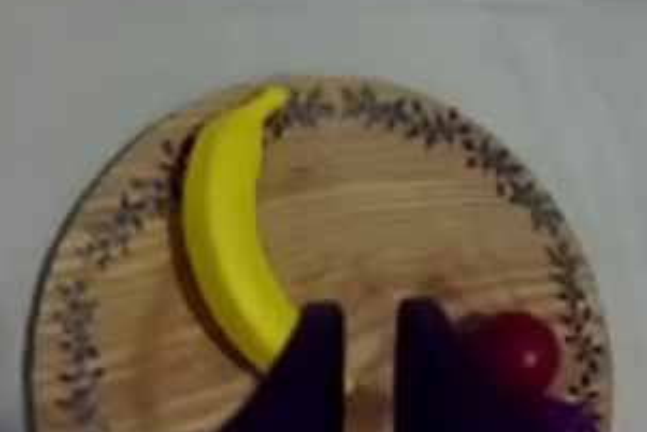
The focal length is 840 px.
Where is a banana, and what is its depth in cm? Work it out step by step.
Position in the image: (256, 314)
Opposite edges: (232, 107), (244, 354)
Apparent size = sqrt((244 - 232)**2 + (354 - 107)**2) = 247 px
Real size ~ 11.7 cm
Distance = focal length * real size / apparent size = 840 * 11.7 / 247 = 39.8 cm
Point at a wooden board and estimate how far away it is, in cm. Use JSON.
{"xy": [407, 209], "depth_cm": 46.0}
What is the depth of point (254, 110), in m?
0.405
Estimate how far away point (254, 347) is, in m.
0.376
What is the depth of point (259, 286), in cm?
37.4
